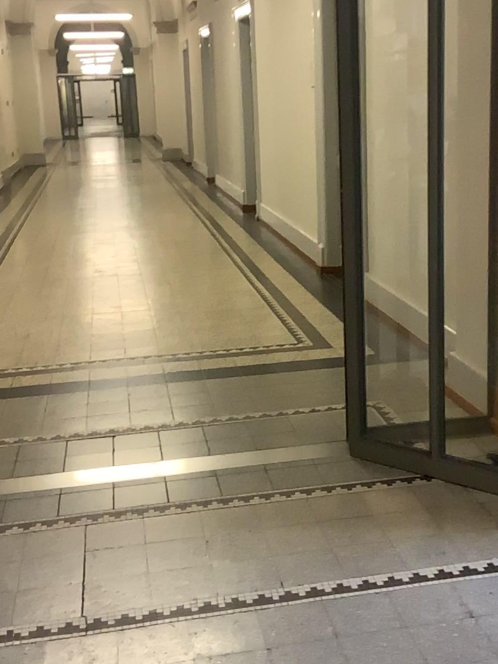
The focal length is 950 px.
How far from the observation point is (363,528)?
333cm

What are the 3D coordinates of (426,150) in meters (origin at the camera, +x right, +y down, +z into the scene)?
(0.71, -0.73, 3.78)

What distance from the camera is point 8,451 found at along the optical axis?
13.7 feet

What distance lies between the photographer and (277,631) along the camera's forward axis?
2.74 metres

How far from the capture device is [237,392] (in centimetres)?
481

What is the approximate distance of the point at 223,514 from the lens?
11.5ft

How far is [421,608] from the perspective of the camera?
2.81 m

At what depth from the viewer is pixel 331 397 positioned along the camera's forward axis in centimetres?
468

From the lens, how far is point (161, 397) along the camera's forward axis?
15.7 feet

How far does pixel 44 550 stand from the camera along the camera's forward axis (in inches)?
129

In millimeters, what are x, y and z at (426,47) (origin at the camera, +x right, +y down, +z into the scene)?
(719, -1156, 3786)
